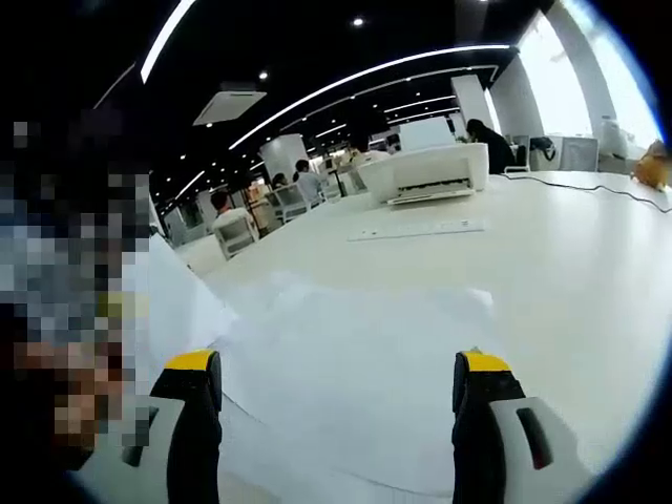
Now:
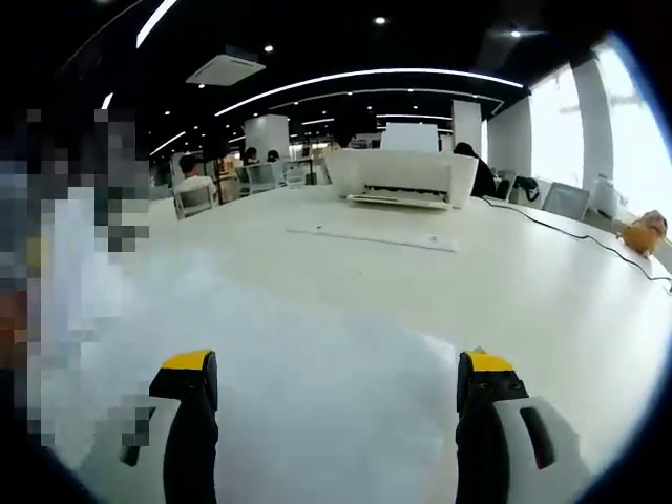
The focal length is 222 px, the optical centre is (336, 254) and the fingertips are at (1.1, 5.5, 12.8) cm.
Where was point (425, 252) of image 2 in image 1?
[460, 236]
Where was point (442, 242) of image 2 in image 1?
[473, 223]
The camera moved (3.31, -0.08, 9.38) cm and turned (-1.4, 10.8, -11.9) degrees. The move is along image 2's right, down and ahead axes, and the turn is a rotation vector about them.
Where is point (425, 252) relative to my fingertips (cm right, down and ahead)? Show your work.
Match in image 1: (460, 236)
Lens distortion: too large to triangulate
Estimated depth ≈ 28.6 cm
Right of the camera ≈ 12.1 cm
Down from the camera ≈ -0.3 cm
From the fingertips = (right, down, depth) - fingertips = (12.1, -0.3, 28.6) - (1.1, 5.5, 12.8) = (11.0, -5.8, 15.8) cm
Between the fingers? no
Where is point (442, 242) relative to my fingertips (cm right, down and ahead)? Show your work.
Match in image 1: (473, 223)
Lens distortion: too large to triangulate
Estimated depth ≈ 31.5 cm
Right of the camera ≈ 16.3 cm
Down from the camera ≈ -2.0 cm
From the fingertips = (right, down, depth) - fingertips = (16.3, -2.0, 31.5) - (1.1, 5.5, 12.8) = (15.2, -7.5, 18.7) cm
Between the fingers? no
